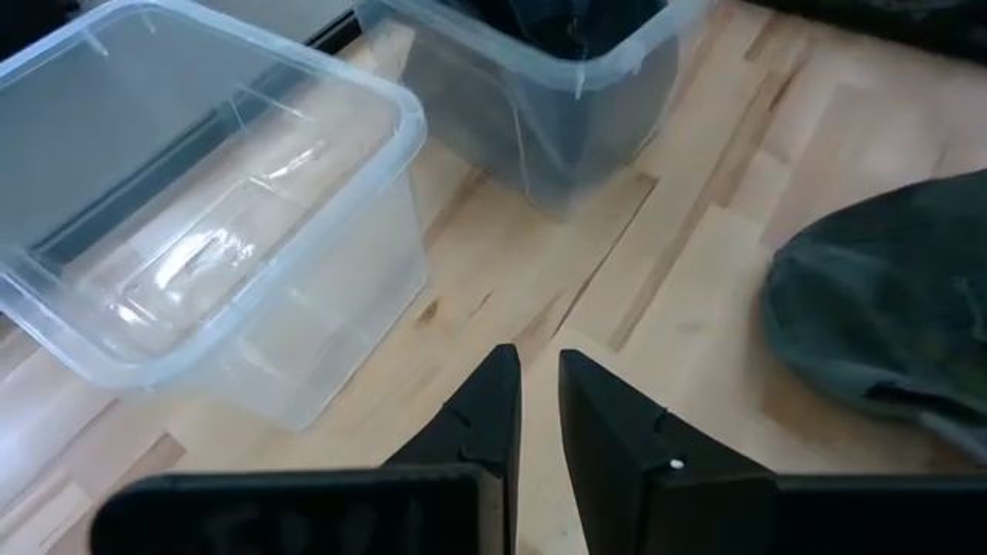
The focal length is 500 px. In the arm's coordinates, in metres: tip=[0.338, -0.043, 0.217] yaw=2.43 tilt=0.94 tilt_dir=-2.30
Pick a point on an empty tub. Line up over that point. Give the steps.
Empty tub: pixel (201, 201)
Spot straight below the gripper: (505, 519)
Error right in the picture: about -0.258 m
Error up in the picture: about 0.246 m
Picture right, in the arm's axes = (cos(yaw), sin(yaw)) = (cos(2.43), sin(2.43)) = (-0.757, 0.653)
Picture up, in the arm's axes = (-sin(yaw), cos(yaw)) = (-0.653, -0.757)
Move = error right * picture right + error up * picture up = -0.258 * (-0.757, 0.653) + 0.246 * (-0.653, -0.757) = (0.035, -0.355) m
Target = tip + move = (0.338, -0.043) + (0.035, -0.355) = (0.373, -0.398) m
Distance to move = sqrt(0.035^2 + (-0.355)^2) = 0.357 m
Lined up before moving (within 0.02 m)? 0.357 >= 0.02, so no
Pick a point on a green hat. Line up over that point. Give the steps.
Green hat: pixel (887, 333)
Spot straight below the gripper: (505, 519)
Error right in the picture: about 0.234 m
Error up in the picture: about 0.099 m
Picture right, in the arm's axes = (cos(yaw), sin(yaw)) = (cos(2.43), sin(2.43)) = (-0.757, 0.653)
Picture up, in the arm's axes = (-sin(yaw), cos(yaw)) = (-0.653, -0.757)
Move = error right * picture right + error up * picture up = 0.234 * (-0.757, 0.653) + 0.099 * (-0.653, -0.757) = (-0.242, 0.078) m
Target = tip + move = (0.338, -0.043) + (-0.242, 0.078) = (0.096, 0.035) m
Distance to move = sqrt((-0.242)^2 + 0.078^2) = 0.254 m
Lined up before moving (within 0.02 m)? 0.254 >= 0.02, so no
